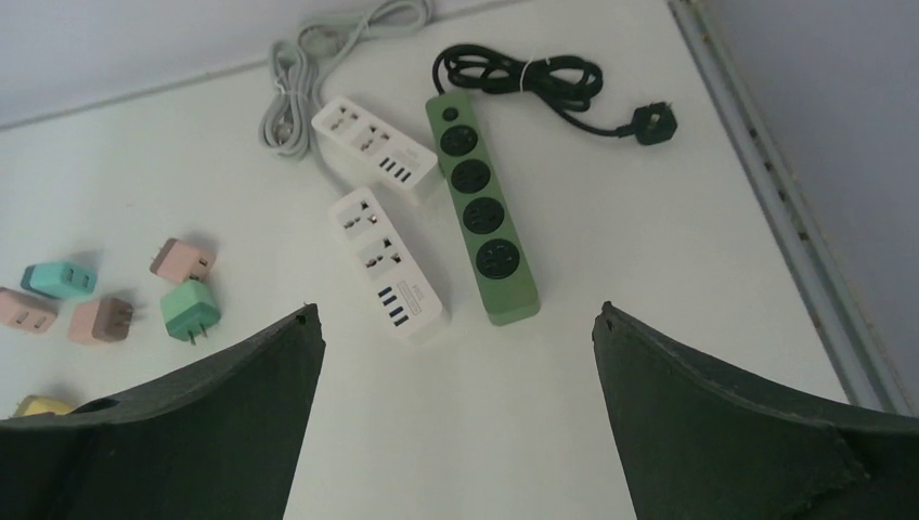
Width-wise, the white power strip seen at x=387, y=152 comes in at 5 cm.
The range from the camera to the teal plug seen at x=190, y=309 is 44 cm.
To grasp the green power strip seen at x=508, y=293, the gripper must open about 4 cm.
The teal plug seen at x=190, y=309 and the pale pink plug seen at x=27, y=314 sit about 19 cm from each other.
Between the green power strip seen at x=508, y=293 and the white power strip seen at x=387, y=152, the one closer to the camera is the green power strip.
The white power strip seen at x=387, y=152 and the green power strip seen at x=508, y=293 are 19 cm apart.
